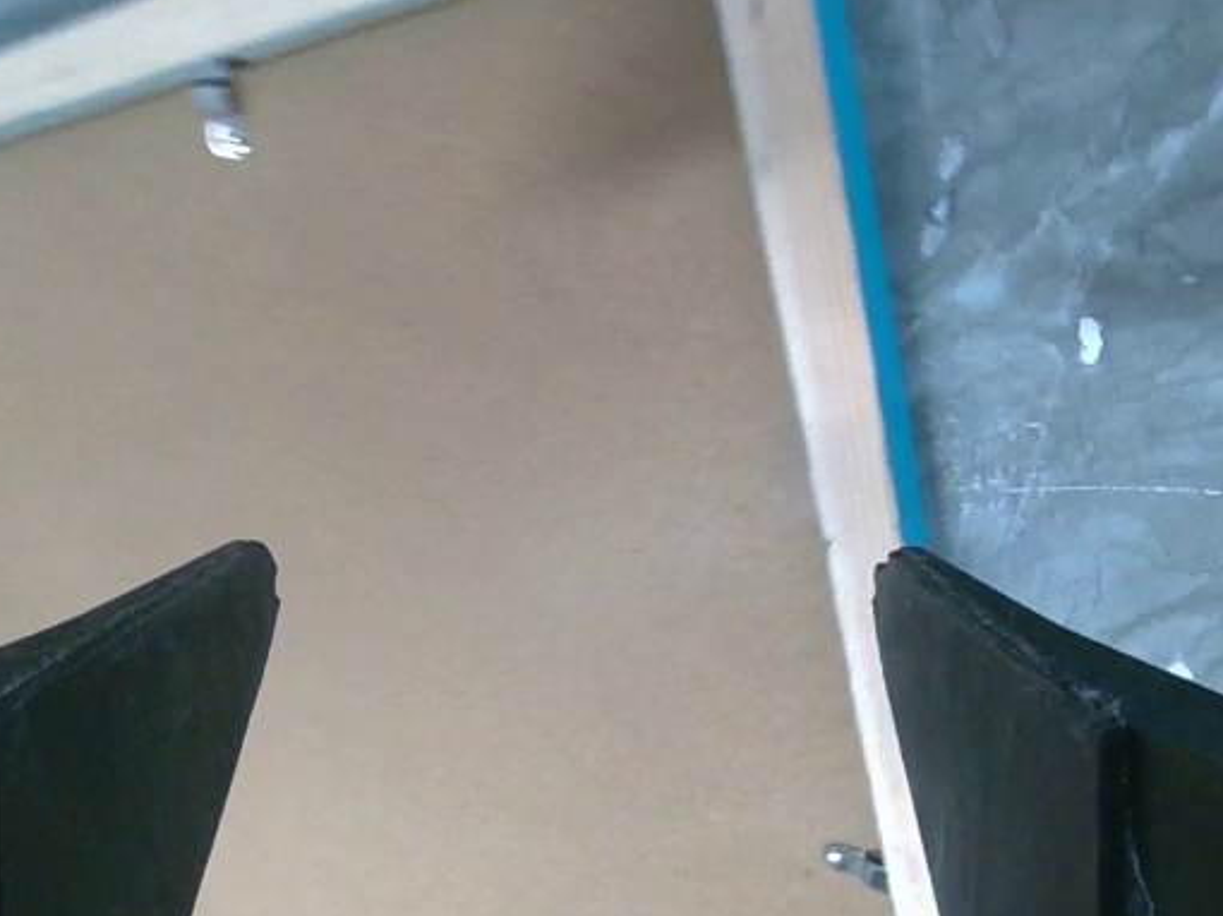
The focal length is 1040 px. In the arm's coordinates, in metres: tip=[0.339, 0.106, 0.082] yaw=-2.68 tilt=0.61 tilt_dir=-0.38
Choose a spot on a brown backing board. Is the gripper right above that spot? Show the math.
Brown backing board: pixel (394, 351)
Spot straight below the gripper: (738, 396)
Error right in the picture ≈ -0.081 m
Error up in the picture ≈ -0.002 m
Picture right, in the arm's axes = (cos(yaw), sin(yaw)) = (cos(-2.68), sin(-2.68)) = (-0.895, -0.445)
Picture up, in the arm's axes = (-sin(yaw), cos(yaw)) = (0.445, -0.895)
Move = error right × picture right + error up × picture up = -0.081 × (-0.895, -0.445) + (-0.002) × (0.445, -0.895) = (0.072, 0.038) m
New position = tip + move = (0.339, 0.106) + (0.072, 0.038) = (0.411, 0.144) m
Length of the move = √(0.072² + 0.038²) = 0.081 m
Lined up (within 0.02 m)? 0.081 ≥ 0.02, so no
